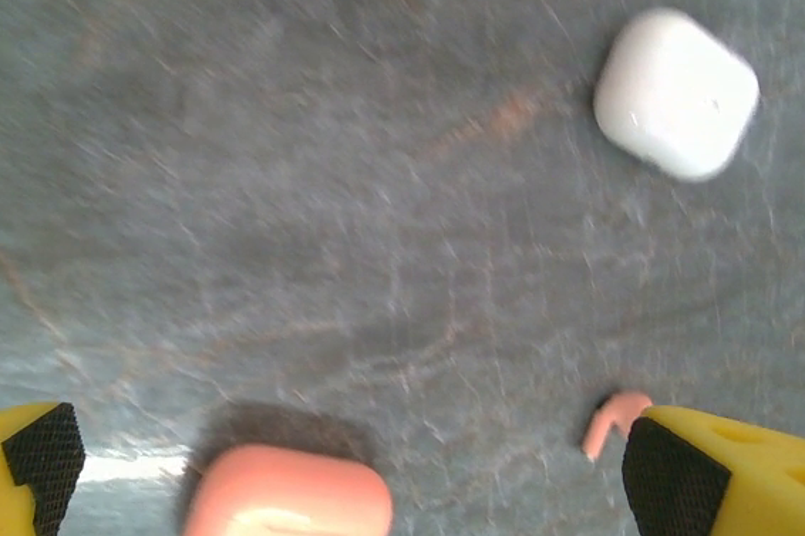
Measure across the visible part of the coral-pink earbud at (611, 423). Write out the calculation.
Actual span: about 3.2 cm
Opposite edges: (583, 452), (643, 392)
Span in pixels = sqrt((643 - 583)^2 + (452 - 392)^2) = 85 px
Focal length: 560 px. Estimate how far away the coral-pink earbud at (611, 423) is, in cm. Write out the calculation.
Depth = focal length * actual span / span in pixels = 560 * 3.2 / 85 = 21.1 cm
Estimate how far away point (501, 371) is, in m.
0.197
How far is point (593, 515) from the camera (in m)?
0.229
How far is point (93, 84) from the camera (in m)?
0.135
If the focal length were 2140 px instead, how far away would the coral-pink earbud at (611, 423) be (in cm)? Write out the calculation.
Depth = focal length * actual span / span in pixels = 2140 * 3.2 / 85 = 80.6 cm
